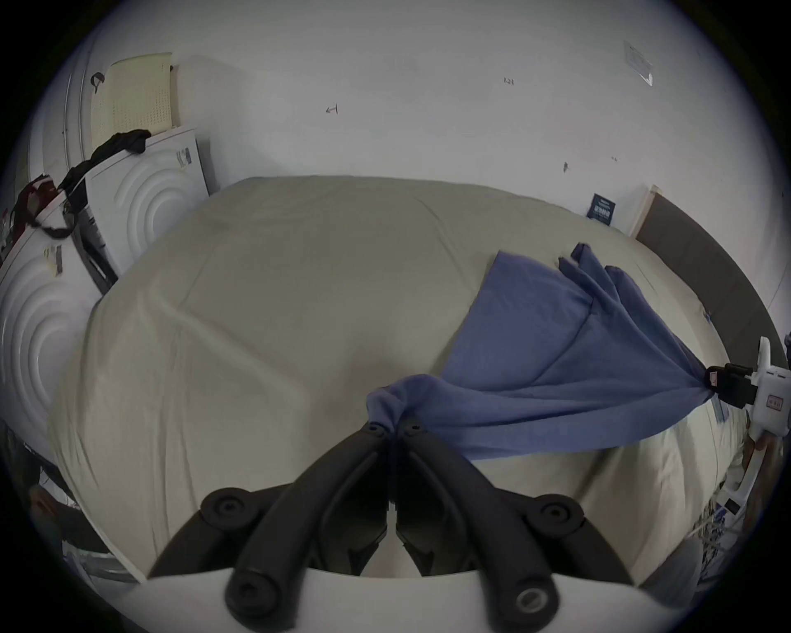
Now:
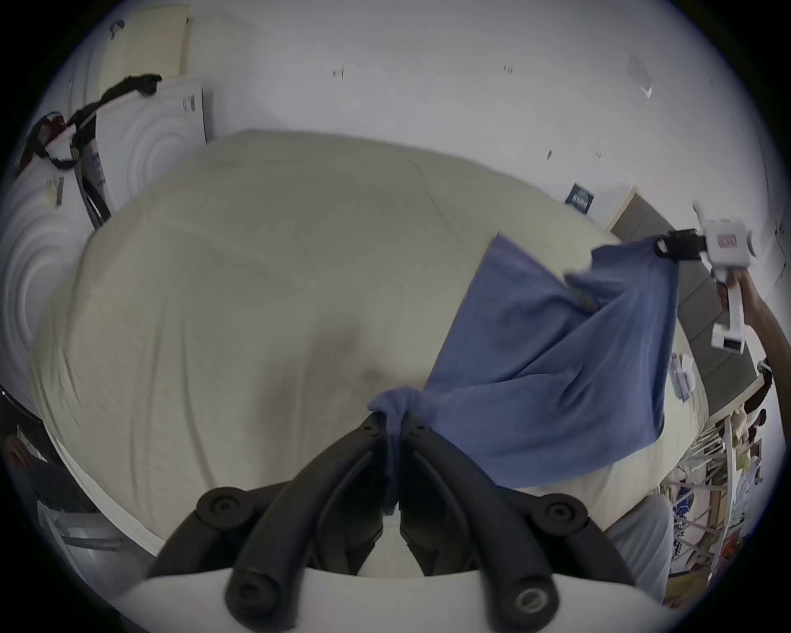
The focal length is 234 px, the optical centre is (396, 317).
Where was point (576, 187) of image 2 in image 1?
[596, 197]
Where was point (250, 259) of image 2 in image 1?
[241, 363]
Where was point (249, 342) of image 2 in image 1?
[246, 469]
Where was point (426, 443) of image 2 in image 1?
on the gripper
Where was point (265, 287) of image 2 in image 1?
[257, 403]
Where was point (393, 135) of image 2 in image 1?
[400, 168]
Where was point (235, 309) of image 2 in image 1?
[229, 428]
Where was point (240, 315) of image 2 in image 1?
[235, 436]
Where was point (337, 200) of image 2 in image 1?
[335, 270]
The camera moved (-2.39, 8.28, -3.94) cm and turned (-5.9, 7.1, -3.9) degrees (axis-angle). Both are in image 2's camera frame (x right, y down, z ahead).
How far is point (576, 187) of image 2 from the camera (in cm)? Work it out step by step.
Match in image 1: (596, 197)
Lens distortion: too large to triangulate
Depth by eye ≈ 85.0 cm
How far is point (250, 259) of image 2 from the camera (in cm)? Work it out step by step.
Match in image 1: (241, 363)
Lens distortion: too large to triangulate
Depth by eye ≈ 23.1 cm
